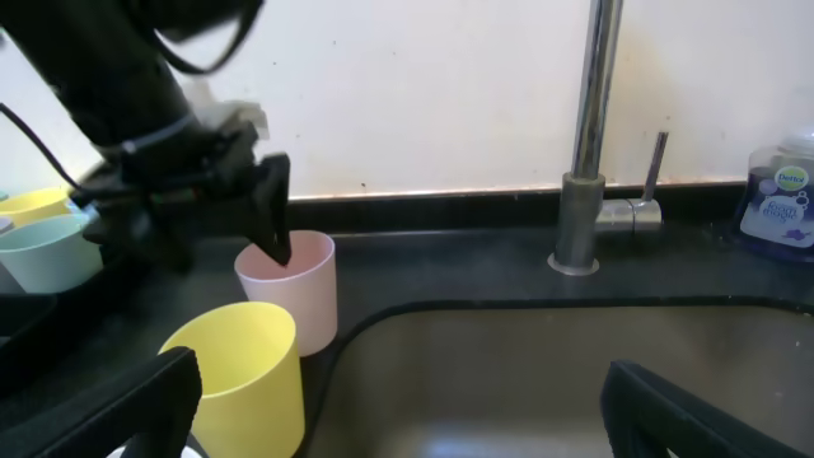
Is pulling the blue soap bottle at 782,191 to the right in the photo a way to move it away from the faucet? Answer: yes
If the photo were rotated 180 degrees, which side of the faucet would the blue soap bottle at 782,191 be on, left or right? Answer: left
